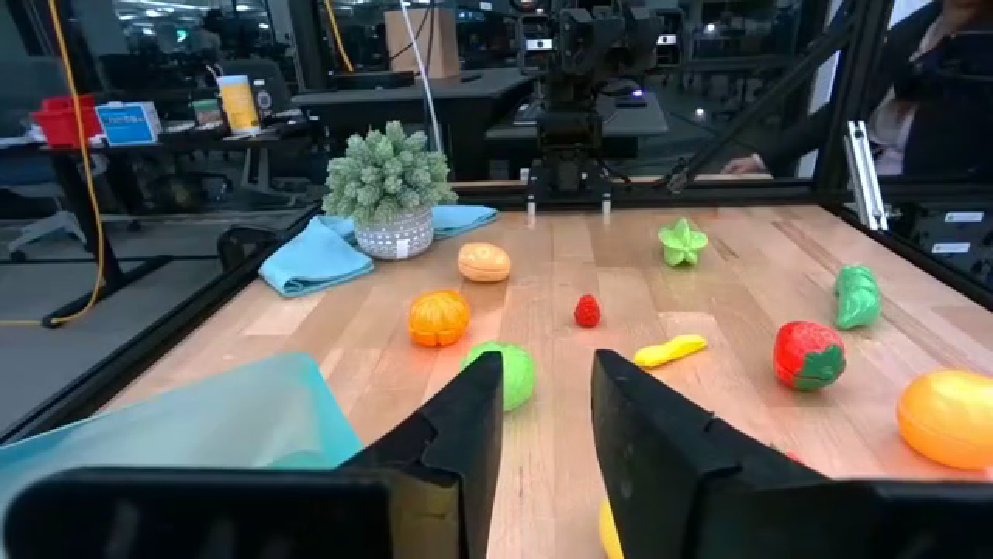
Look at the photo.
> To guard the green veggie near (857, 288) against a sideways collision with the green ball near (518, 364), on which side of the green veggie should a bumper go, right or left?
[A] left
[B] right
A
> Which side of the green veggie is its near side to the gripper, left or right, as the camera sees it?
[A] left
[B] right
A
